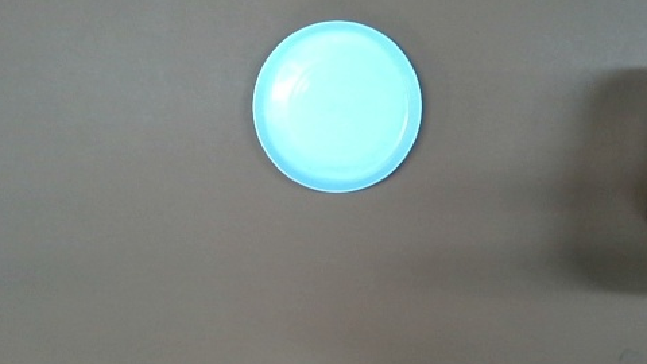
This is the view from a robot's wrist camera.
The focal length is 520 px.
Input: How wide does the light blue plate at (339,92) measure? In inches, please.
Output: about 7.2 in
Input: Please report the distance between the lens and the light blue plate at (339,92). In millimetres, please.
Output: about 581 mm
